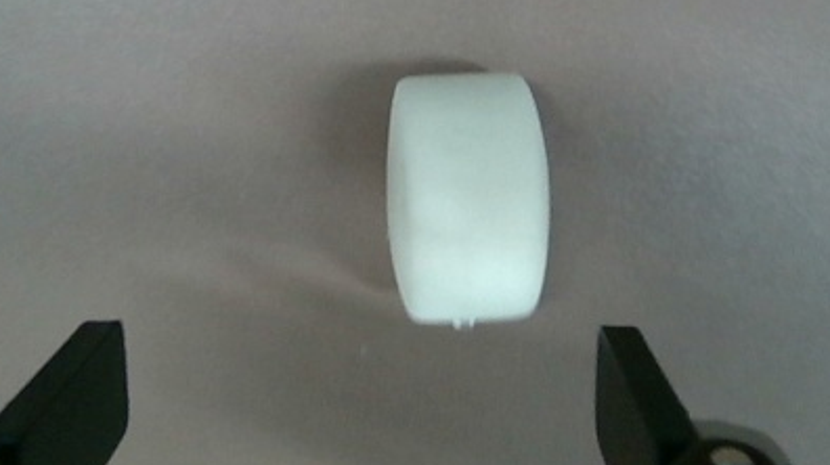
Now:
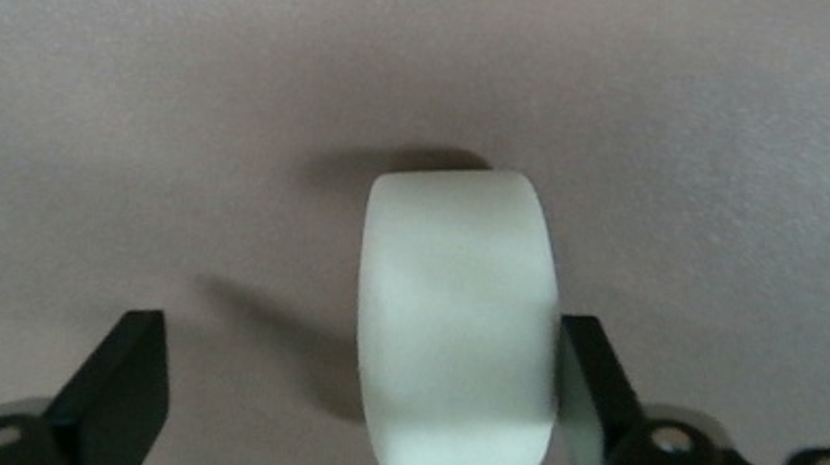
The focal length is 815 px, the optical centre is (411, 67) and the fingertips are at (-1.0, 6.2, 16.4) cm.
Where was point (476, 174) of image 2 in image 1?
[481, 77]
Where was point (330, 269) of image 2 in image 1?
[357, 164]
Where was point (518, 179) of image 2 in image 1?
[516, 79]
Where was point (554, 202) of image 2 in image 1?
[547, 105]
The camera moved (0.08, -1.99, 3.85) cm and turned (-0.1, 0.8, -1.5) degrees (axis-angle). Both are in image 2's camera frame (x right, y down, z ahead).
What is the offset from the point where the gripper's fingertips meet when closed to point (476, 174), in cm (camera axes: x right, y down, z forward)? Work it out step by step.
Match in image 1: (481, 77)
Lens distortion: small
With the camera's turn undone = (481, 77) rotated by (0.1, -0.8, 1.5) degrees = (469, 77)
Parallax in y = 77 - 174 = -97 px
Pixels from centre = 77 - 67 = 10 px
Depth = (focal length × move down - pixels from centre × move ahead) / parallax = (815 × (-1.99) - 10 × 3.85) / (-97) = (-1621.85 - 38.5) / (-97) = -1660.35 / (-97) = 17.1 cm
Right of the camera = (x - centre x) × depth / focal length = (476 - 411) × 17.1 / 815 = 1.4 cm
Down from the camera = (y - centre y) × depth / focal length = (174 - 67) × 17.1 / 815 = 2.2 cm
Offset = (right, down, depth) - fingertips = (1.4, 2.2, 17.1) - (-1.0, 6.2, 16.4) = (2.4, -4.0, 0.7) cm
Between the fingers? no
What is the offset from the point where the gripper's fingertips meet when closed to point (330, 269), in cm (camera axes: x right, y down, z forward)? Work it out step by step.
Match in image 1: (357, 164)
Lens distortion: small
With the camera's turn undone = (357, 164) rotated by (0.1, -0.8, 1.5) degrees = (343, 161)
Parallax in y = 161 - 269 = -108 px
Pixels from centre = 161 - 67 = 94 px
Depth = (focal length × move down - pixels from centre × move ahead) / parallax = (815 × (-1.99) - 94 × 3.85) / (-108) = (-1621.85 - 361.9) / (-108) = -1983.75 / (-108) = 18.4 cm
Right of the camera = (x - centre x) × depth / focal length = (330 - 411) × 18.4 / 815 = -1.8 cm
Down from the camera = (y - centre y) × depth / focal length = (269 - 67) × 18.4 / 815 = 4.6 cm
Offset = (right, down, depth) - fingertips = (-1.8, 4.6, 18.4) - (-1.0, 6.2, 16.4) = (-0.8, -1.6, 2.0) cm
Between the fingers? no
